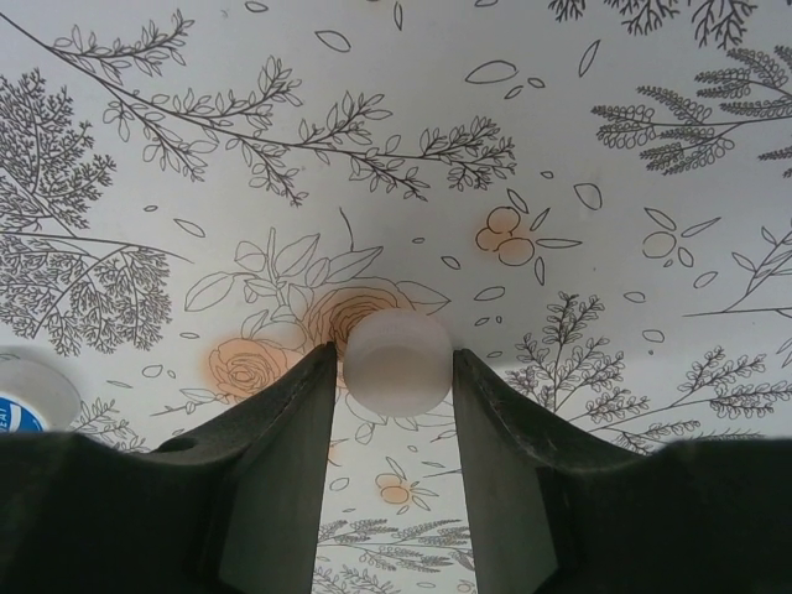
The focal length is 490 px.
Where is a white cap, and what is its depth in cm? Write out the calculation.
Position in the image: (396, 361)
Edges: (397, 308), (397, 416)
Apparent size = 416 - 308 = 108 px
Physical size ≈ 3.2 cm
Distance = focal length · physical size / apparent size = 490 · 3.2 / 108 = 14.5 cm
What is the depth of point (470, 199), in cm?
12.5
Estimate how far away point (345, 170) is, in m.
0.123
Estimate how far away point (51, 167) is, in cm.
12.8
